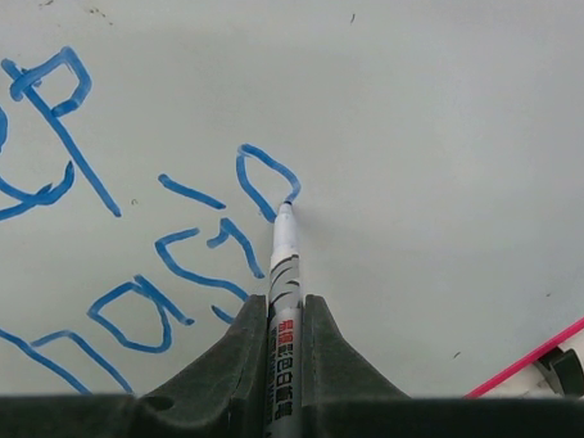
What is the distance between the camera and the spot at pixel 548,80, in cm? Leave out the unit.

19.0

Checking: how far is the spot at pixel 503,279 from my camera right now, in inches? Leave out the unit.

8.9

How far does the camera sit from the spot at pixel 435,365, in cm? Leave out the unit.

24.0

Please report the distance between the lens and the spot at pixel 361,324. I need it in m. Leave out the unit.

0.219

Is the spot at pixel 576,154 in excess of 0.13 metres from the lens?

Yes

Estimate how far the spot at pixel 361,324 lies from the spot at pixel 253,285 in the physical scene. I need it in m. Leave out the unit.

0.054

